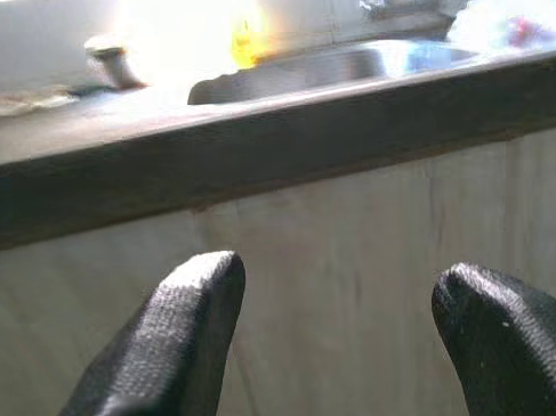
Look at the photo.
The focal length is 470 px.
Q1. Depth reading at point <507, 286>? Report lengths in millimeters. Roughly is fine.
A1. 79

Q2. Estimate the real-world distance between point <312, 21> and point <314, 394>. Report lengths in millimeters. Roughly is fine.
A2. 741

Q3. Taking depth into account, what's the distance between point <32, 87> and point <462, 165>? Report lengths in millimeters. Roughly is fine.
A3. 845

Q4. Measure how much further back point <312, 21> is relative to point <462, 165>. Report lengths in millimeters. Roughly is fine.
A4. 444

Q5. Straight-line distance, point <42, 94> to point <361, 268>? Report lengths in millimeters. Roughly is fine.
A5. 712

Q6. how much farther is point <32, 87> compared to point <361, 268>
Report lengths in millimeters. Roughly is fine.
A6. 382

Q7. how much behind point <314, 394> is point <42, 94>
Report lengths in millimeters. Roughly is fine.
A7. 263

